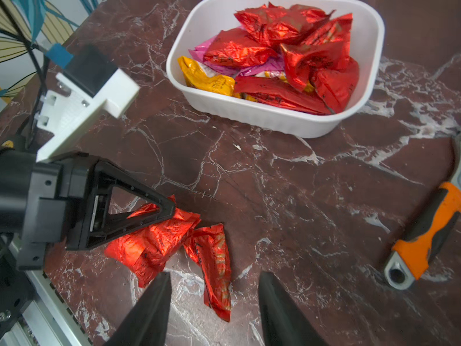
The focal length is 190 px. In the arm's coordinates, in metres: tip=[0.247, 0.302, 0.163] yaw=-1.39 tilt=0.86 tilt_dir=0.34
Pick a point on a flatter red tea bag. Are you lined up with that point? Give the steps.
Flatter red tea bag: at (213, 263)
Going straight down, the gripper lands at: (236, 265)
Gap right in the image ≈ -0.023 m
Gap up in the image ≈ 0.002 m
Image right, in the arm's axes = (cos(yaw), sin(yaw)) = (cos(-1.39), sin(-1.39)) = (0.180, -0.984)
Image up, in the arm's axes = (-sin(yaw), cos(yaw)) = (0.984, 0.180)
Move = gap right · image right + gap up · image up = -0.023 · (0.180, -0.984) + 0.002 · (0.984, 0.180) = (-0.002, 0.023) m
Goal = tip + move = (0.247, 0.302) + (-0.002, 0.023) = (0.245, 0.325) m
Distance to move = √((-0.002)² + 0.023²) = 0.023 m
Lined up (within 0.02 m)? 0.023 ≥ 0.02, so no
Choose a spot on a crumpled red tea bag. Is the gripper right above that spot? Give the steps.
Crumpled red tea bag: at (156, 246)
Going straight down, the gripper lands at: (236, 265)
Gap right in the image ≈ -0.072 m
Gap up in the image ≈ 0.017 m
Image right, in the arm's axes = (cos(yaw), sin(yaw)) = (cos(-1.39), sin(-1.39)) = (0.180, -0.984)
Image up, in the arm's axes = (-sin(yaw), cos(yaw)) = (0.984, 0.180)
Move = gap right · image right + gap up · image up = -0.072 · (0.180, -0.984) + 0.017 · (0.984, 0.180) = (0.004, 0.074) m
Goal = tip + move = (0.247, 0.302) + (0.004, 0.074) = (0.251, 0.376) m
Distance to move = √(0.004² + 0.074²) = 0.074 m
Lined up (within 0.02 m)? 0.074 ≥ 0.02, so no
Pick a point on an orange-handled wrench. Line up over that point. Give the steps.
Orange-handled wrench: at (431, 227)
Going straight down, the gripper lands at: (236, 265)
Gap right in the image ≈ 0.199 m
Gap up in the image ≈ 0.037 m
Image right, in the arm's axes = (cos(yaw), sin(yaw)) = (cos(-1.39), sin(-1.39)) = (0.180, -0.984)
Image up, in the arm's axes = (-sin(yaw), cos(yaw)) = (0.984, 0.180)
Move = gap right · image right + gap up · image up = 0.199 · (0.180, -0.984) + 0.037 · (0.984, 0.180) = (0.072, -0.189) m
Goal = tip + move = (0.247, 0.302) + (0.072, -0.189) = (0.319, 0.113) m
Distance to move = √(0.072² + (-0.189)²) = 0.202 m
Lined up already (within 0.02 m)? 0.202 ≥ 0.02, so no
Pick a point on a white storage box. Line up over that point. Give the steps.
White storage box: at (270, 119)
Going straight down, the gripper lands at: (236, 265)
Gap right in the image ≈ 0.050 m
Gap up in the image ≈ 0.155 m
Image right, in the arm's axes = (cos(yaw), sin(yaw)) = (cos(-1.39), sin(-1.39)) = (0.180, -0.984)
Image up, in the arm's axes = (-sin(yaw), cos(yaw)) = (0.984, 0.180)
Move = gap right · image right + gap up · image up = 0.050 · (0.180, -0.984) + 0.155 · (0.984, 0.180) = (0.162, -0.021) m
Goal = tip + move = (0.247, 0.302) + (0.162, -0.021) = (0.409, 0.281) m
Distance to move = √(0.162² + (-0.021)²) = 0.163 m
Lined up already (within 0.02 m)? 0.163 ≥ 0.02, so no
